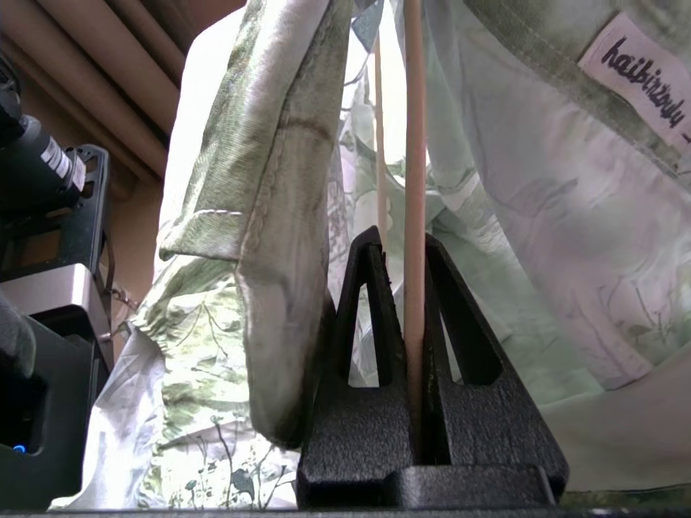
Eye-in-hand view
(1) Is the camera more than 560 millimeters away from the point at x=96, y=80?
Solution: Yes.
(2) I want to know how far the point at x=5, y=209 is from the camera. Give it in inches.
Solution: Around 23.1 inches.
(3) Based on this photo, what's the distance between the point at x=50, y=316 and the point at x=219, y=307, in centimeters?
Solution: Around 22.1 centimeters.
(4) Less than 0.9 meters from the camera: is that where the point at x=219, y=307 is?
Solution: Yes.
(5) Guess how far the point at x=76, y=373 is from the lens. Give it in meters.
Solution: Around 0.439 meters.
